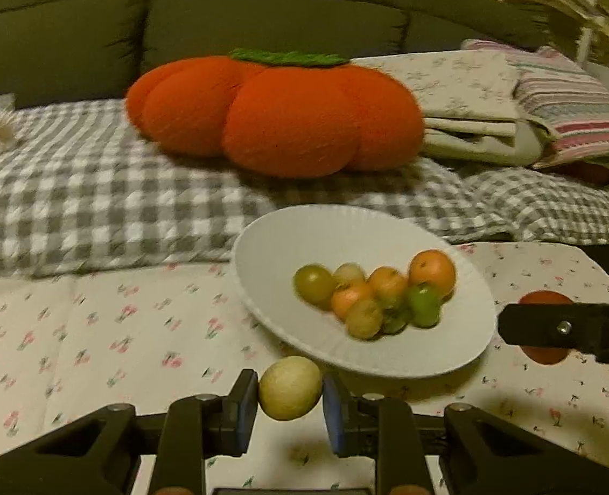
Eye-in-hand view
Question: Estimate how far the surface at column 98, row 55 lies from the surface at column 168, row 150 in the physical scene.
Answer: 47.4cm.

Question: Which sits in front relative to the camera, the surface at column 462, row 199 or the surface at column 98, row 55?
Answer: The surface at column 462, row 199.

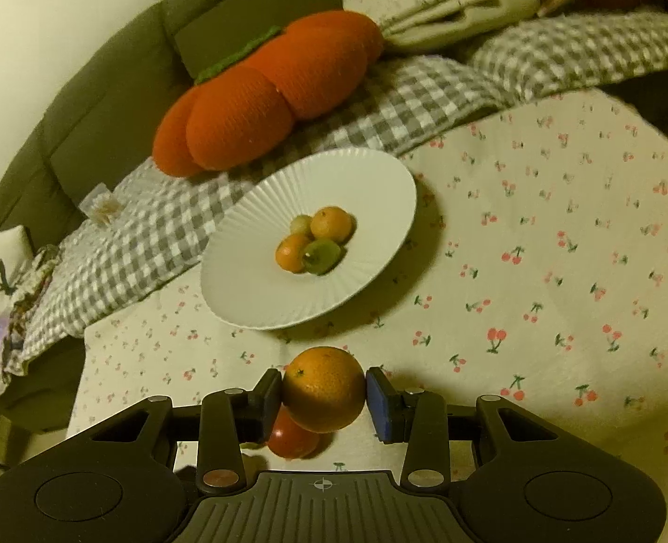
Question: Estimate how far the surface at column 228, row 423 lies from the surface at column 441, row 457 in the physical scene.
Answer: 5.0cm.

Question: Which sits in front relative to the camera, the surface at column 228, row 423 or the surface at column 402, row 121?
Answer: The surface at column 228, row 423.

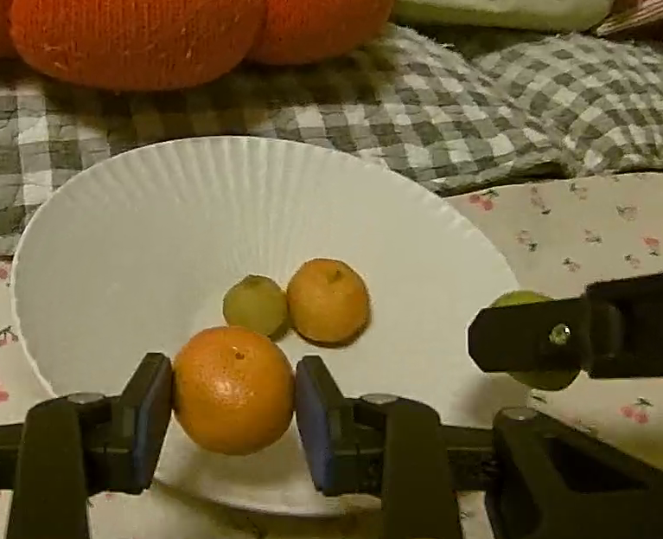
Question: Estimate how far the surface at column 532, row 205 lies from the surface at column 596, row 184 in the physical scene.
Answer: 6.4cm.

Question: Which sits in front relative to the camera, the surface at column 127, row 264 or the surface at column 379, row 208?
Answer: The surface at column 127, row 264.

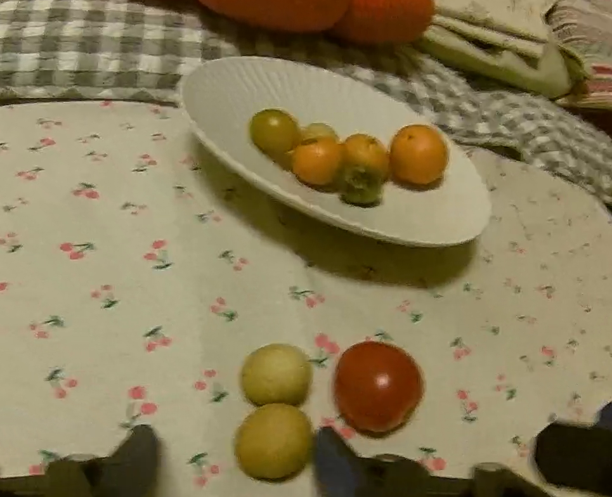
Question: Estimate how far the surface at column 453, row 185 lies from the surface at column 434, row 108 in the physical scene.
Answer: 13.3cm.

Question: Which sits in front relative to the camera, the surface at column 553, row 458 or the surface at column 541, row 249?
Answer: The surface at column 553, row 458.

